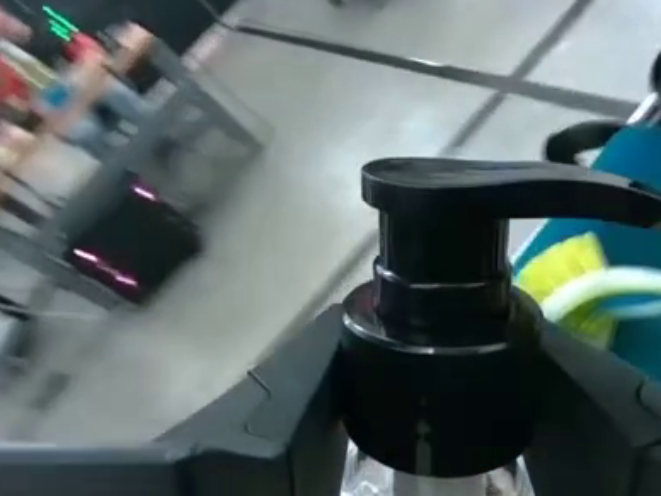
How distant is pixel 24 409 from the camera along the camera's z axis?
2.94 m

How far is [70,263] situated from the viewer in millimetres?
2609

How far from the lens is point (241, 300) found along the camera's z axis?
7.638 feet

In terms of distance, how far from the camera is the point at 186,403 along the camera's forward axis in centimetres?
214.7

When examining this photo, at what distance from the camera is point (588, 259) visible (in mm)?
377

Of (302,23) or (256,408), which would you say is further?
(302,23)

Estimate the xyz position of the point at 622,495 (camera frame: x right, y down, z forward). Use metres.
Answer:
(0.034, 0.029, 0.061)

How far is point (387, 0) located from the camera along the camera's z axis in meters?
3.25

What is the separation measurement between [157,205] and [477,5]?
178.4cm

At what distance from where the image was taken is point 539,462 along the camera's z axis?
8.5cm

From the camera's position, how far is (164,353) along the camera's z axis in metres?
2.45

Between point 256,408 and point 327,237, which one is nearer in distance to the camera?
point 256,408

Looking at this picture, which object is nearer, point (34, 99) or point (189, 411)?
point (189, 411)

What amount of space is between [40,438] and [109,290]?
735 millimetres

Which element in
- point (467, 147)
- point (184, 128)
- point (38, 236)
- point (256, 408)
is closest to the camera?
point (256, 408)

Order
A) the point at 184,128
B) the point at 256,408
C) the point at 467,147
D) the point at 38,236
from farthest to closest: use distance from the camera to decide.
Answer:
the point at 184,128
the point at 38,236
the point at 467,147
the point at 256,408

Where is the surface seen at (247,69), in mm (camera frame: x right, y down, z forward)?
(-572, -1266, 3959)

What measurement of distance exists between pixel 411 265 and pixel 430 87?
8.143 feet

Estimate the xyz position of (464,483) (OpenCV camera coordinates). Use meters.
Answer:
(0.020, 0.034, 0.079)

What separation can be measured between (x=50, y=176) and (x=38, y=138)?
451mm

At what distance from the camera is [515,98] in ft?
6.55

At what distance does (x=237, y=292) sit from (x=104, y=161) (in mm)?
943

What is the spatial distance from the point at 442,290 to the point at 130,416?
2.50m
